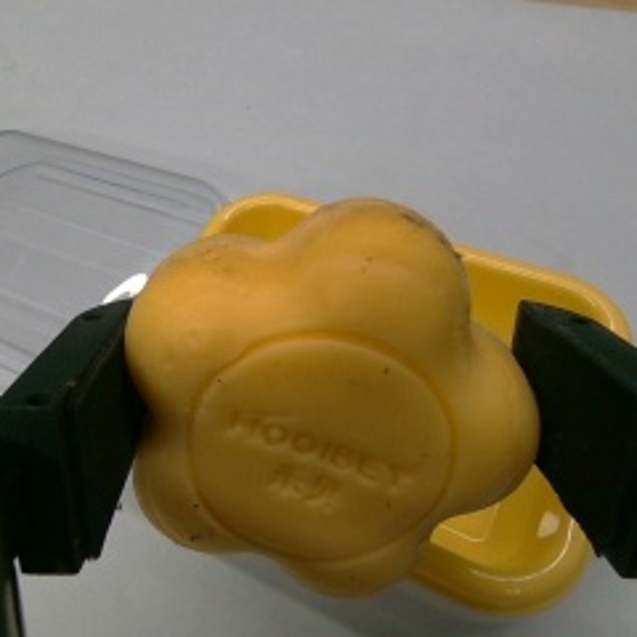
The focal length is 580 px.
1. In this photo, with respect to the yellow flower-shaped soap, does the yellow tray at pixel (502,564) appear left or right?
Right.
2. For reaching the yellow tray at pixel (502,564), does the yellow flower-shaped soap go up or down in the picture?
Down.
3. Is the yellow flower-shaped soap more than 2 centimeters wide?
Yes.
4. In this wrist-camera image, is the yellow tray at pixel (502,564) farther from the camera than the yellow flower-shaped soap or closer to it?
Farther.
